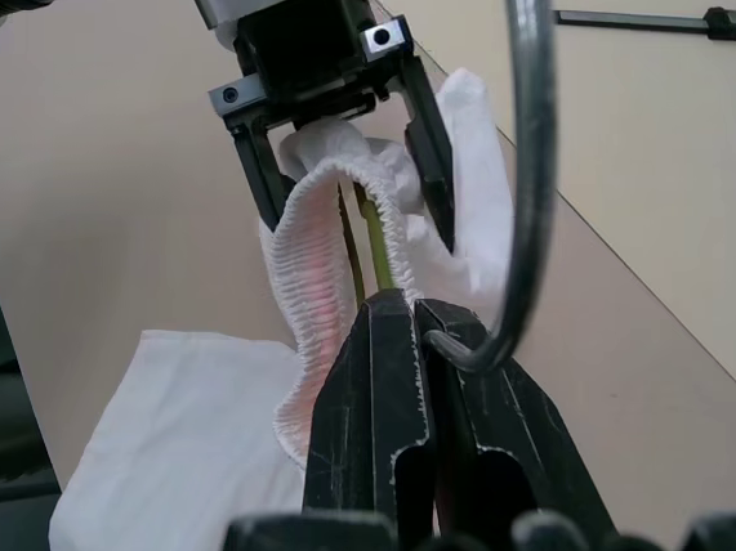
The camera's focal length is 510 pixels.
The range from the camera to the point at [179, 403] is 30 centimetres.
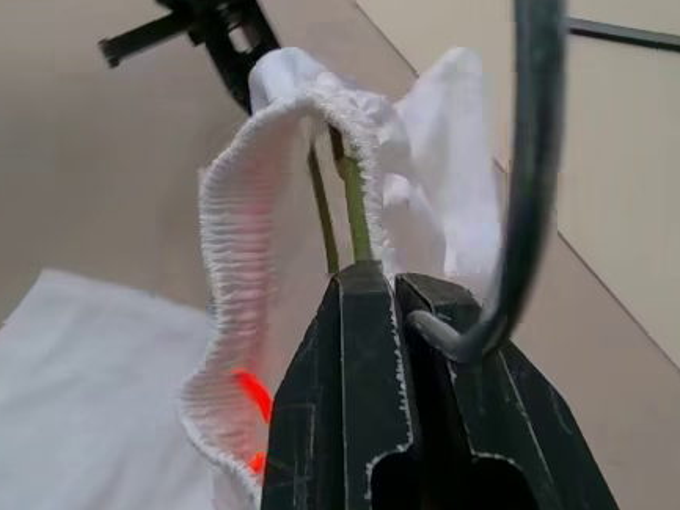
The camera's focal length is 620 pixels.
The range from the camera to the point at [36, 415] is 29 centimetres.
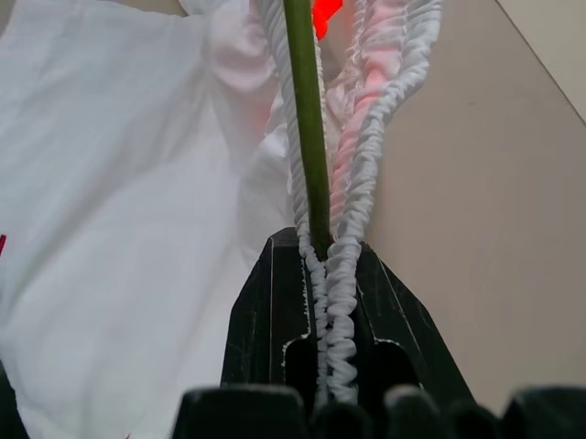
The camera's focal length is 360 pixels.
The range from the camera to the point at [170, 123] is 22 centimetres.
